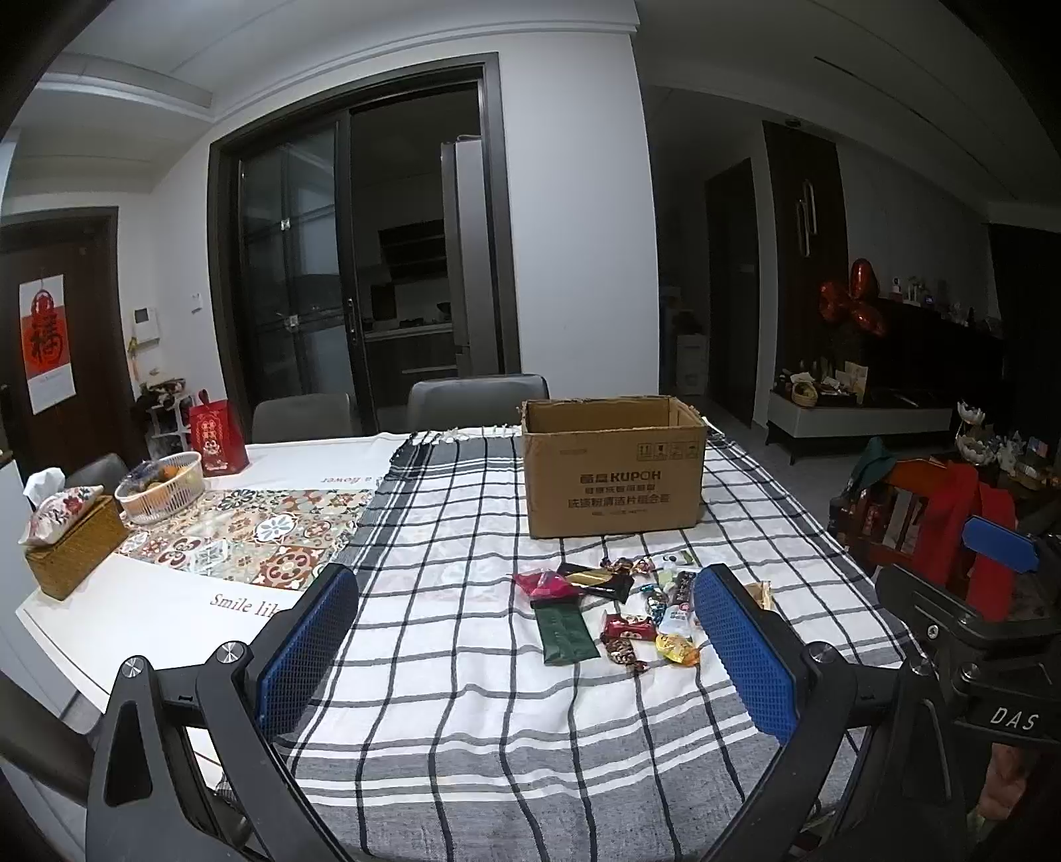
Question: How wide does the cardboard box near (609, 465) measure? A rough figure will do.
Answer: 9 in

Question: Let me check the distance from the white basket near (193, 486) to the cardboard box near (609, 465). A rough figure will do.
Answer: 35 in

